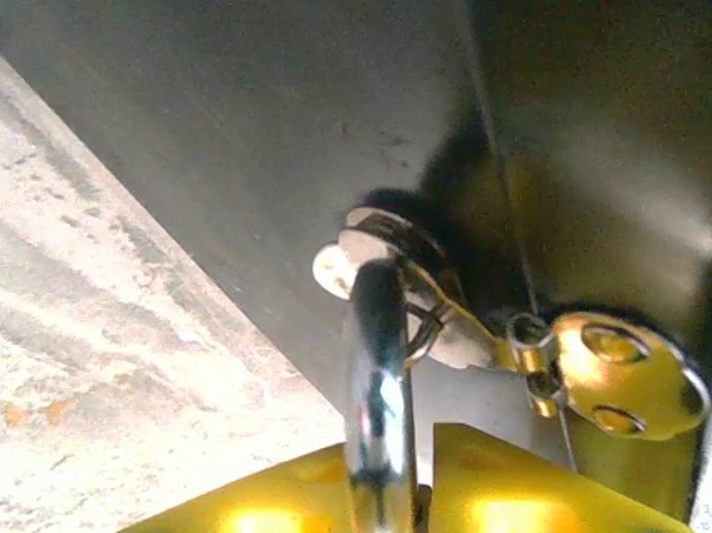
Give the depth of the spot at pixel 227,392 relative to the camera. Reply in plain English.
From the lens, the spot at pixel 227,392 is about 15.4 cm away.
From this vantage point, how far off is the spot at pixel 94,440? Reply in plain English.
In this image, the depth of the spot at pixel 94,440 is roughly 12.9 cm.
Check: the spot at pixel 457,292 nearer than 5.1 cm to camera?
Nope.
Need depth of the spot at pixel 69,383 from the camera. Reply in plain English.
Looking through the camera, the spot at pixel 69,383 is about 12.0 cm away.
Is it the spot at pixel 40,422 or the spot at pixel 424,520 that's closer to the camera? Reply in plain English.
Between the spot at pixel 424,520 and the spot at pixel 40,422, the nearer to the camera turns out to be the spot at pixel 424,520.
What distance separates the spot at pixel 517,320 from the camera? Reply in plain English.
The scene depth at the spot at pixel 517,320 is 7.6 cm.
